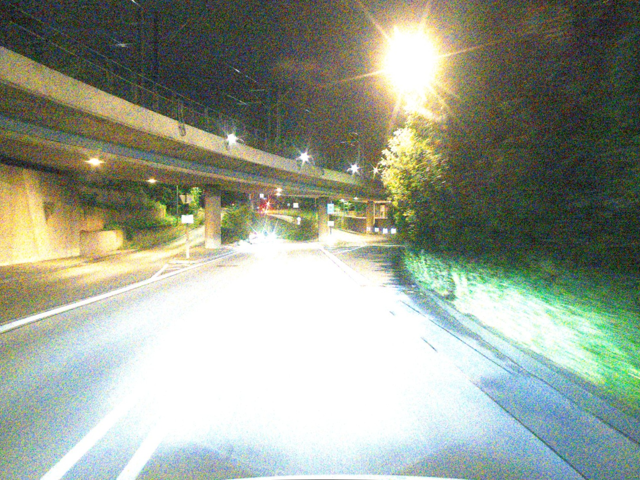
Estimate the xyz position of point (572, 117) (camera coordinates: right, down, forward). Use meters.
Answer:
(3.77, -1.74, 9.62)

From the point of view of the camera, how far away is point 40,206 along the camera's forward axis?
33934 millimetres

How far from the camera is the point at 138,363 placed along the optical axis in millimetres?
7860

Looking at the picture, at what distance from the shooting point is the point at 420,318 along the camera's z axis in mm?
12149

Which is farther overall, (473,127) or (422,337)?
(473,127)

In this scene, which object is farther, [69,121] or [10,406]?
[69,121]

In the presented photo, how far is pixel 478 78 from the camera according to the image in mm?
13060

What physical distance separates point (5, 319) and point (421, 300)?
901 cm

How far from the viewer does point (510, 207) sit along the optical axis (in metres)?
11.0

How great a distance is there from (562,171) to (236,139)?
35.3 meters

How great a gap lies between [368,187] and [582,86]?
7067 cm

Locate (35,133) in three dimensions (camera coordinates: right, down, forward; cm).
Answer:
(-1062, -381, 2411)

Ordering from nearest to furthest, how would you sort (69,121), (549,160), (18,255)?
(549,160), (69,121), (18,255)

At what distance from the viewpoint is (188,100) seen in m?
35.0

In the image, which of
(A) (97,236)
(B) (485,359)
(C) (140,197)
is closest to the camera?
(B) (485,359)

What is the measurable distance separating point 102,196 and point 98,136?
32314 mm

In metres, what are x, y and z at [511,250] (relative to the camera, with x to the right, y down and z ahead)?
(3.58, 0.19, 12.07)

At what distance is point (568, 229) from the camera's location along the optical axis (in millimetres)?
7436

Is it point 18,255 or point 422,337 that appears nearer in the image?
point 422,337

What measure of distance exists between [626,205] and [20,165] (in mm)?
34404

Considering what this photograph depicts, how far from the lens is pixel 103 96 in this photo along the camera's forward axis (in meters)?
25.2

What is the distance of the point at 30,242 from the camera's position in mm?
32485

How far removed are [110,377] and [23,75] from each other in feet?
51.3
